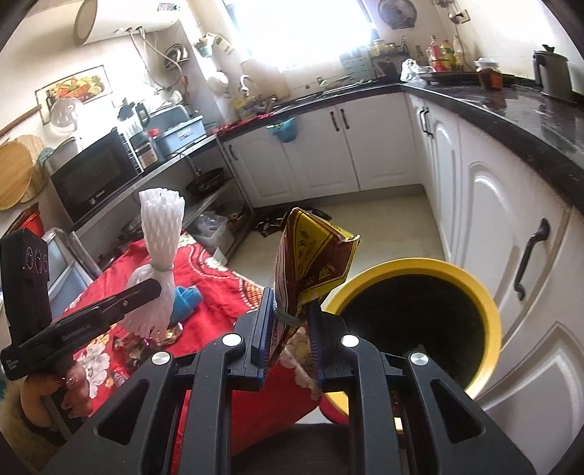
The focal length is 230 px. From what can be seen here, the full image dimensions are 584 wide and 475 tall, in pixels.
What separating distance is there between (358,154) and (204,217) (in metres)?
1.024

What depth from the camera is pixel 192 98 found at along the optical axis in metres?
1.600

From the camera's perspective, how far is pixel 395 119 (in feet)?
3.571

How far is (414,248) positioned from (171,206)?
3.674ft

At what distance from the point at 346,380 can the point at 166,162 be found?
1.353 metres

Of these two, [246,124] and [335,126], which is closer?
[335,126]

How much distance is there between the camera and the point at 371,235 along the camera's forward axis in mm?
1238

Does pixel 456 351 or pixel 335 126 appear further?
pixel 335 126

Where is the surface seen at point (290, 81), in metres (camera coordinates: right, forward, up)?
(-0.008, 1.603, 1.290)

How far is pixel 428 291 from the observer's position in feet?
1.110

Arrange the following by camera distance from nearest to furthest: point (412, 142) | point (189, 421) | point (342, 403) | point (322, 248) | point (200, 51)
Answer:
point (189, 421), point (322, 248), point (342, 403), point (412, 142), point (200, 51)

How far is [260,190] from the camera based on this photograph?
1714 mm

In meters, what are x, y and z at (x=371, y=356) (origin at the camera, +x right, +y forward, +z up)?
(0.027, 0.067, -0.040)

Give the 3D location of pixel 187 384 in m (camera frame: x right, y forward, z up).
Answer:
(-0.035, 0.060, -0.050)

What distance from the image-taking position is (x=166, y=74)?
134.3cm

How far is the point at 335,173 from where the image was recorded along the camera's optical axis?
145.2 cm

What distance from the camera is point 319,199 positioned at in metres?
1.616

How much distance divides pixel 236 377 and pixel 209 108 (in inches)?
80.45

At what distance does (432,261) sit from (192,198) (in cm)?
157.6

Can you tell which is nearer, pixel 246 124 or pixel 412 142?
pixel 412 142

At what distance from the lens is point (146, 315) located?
0.171m

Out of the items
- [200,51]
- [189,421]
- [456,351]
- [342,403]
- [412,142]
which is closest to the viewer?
[189,421]

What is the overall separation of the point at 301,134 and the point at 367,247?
30.93 inches
